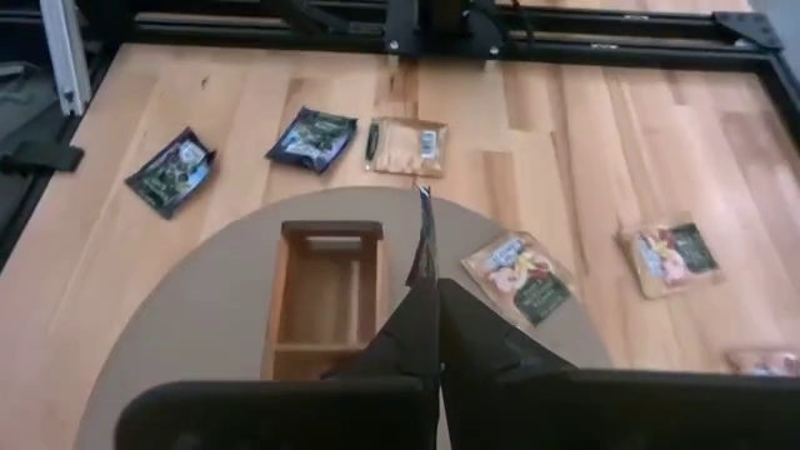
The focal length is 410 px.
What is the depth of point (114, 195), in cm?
36.1
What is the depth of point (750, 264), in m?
0.346
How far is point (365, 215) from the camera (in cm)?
35.8
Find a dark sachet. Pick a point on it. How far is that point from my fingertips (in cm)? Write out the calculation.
Where the fingertips would meet: pixel (435, 296), depth ≈ 10.9 cm
Dark sachet: pixel (168, 180), depth ≈ 36.0 cm
Ahead = object depth - fingertip depth = 36.0 - 10.9 = 25.1 cm
Right of the fingertips ≈ -21.5 cm
Down from the fingertips ≈ -6.0 cm
Total distance = √(ahead² + right² + down²) = √(25.1² + (-21.5)² + (-6.0)²) = 33.6 cm
